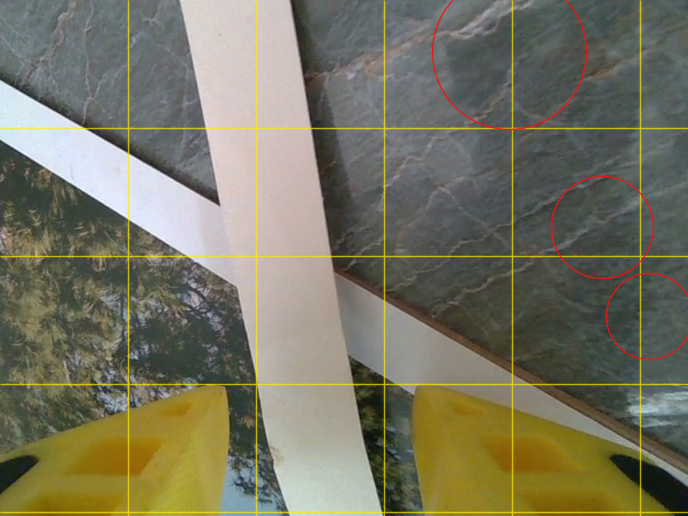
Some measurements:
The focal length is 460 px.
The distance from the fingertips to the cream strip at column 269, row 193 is 1.8 inches.
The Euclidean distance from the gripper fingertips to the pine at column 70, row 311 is 3.5 inches.
